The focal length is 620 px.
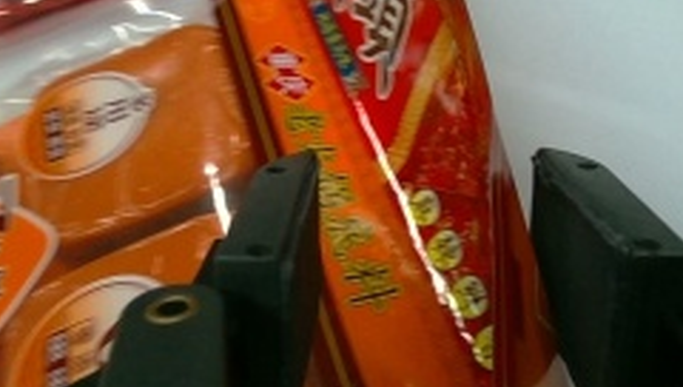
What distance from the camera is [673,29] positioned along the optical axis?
157 mm

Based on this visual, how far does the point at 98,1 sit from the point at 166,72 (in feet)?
0.256

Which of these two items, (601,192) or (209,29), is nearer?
(601,192)

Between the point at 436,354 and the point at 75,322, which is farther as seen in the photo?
the point at 75,322

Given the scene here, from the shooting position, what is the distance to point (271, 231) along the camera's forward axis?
79 mm

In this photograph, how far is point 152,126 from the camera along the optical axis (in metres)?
0.168

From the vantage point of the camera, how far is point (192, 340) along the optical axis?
2.54 inches

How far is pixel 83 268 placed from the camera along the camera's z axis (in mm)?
155

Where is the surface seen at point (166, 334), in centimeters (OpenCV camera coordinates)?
(-1.8, 1.4, 6.6)

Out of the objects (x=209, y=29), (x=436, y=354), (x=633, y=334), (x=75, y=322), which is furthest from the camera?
(x=209, y=29)

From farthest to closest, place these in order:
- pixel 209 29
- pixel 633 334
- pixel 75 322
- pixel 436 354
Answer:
pixel 209 29 → pixel 75 322 → pixel 436 354 → pixel 633 334

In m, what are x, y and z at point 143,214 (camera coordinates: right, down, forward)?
(-0.049, 0.005, 0.156)

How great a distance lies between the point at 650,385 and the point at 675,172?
0.079 m

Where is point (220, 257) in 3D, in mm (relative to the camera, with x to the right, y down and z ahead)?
(-14, 7, 74)

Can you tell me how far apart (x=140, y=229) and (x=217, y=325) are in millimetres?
96

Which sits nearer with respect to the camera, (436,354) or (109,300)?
(436,354)

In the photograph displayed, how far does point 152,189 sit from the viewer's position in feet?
0.522

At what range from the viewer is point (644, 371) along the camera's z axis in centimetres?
7.3

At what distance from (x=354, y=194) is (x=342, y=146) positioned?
0.016 metres

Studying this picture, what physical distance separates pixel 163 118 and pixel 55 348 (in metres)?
0.063

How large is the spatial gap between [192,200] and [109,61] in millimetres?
61

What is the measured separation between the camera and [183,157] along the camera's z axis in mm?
161

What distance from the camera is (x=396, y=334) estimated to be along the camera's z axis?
0.101m
